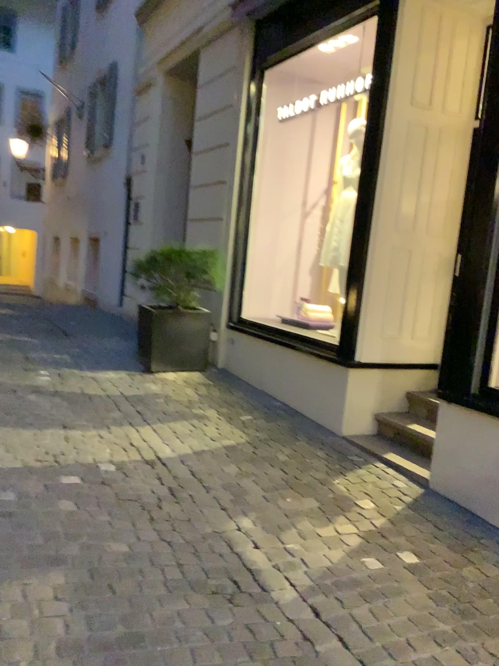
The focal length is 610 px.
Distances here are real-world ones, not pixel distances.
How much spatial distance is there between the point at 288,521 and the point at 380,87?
9.85ft

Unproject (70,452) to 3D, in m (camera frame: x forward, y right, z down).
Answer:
(3.53, -1.04, 0.69)

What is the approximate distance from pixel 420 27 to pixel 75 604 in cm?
419

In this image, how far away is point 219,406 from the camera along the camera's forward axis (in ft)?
16.3

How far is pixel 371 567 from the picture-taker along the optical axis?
270 cm

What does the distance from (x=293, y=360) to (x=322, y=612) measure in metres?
2.72

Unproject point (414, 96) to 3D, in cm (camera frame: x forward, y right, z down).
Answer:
(438, 118, -170)

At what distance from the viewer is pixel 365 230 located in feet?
14.3

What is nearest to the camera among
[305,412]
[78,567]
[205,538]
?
[78,567]

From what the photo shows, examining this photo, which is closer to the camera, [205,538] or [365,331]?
[205,538]

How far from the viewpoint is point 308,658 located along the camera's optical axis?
2.09m

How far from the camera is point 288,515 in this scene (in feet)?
10.3

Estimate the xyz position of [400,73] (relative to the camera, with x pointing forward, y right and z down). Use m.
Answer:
(4.29, 1.06, -1.83)

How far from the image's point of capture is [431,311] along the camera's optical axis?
480cm

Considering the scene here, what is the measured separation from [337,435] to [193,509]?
5.46 ft

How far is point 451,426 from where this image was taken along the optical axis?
3478 millimetres

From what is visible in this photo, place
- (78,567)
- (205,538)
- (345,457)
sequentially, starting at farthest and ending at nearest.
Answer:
1. (345,457)
2. (205,538)
3. (78,567)

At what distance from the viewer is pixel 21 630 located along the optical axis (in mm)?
1931

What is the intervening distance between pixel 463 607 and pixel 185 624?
114cm

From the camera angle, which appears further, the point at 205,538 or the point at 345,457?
the point at 345,457

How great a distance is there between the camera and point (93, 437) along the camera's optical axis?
3841 mm

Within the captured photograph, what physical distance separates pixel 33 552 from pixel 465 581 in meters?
1.82

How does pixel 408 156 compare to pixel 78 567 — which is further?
pixel 408 156
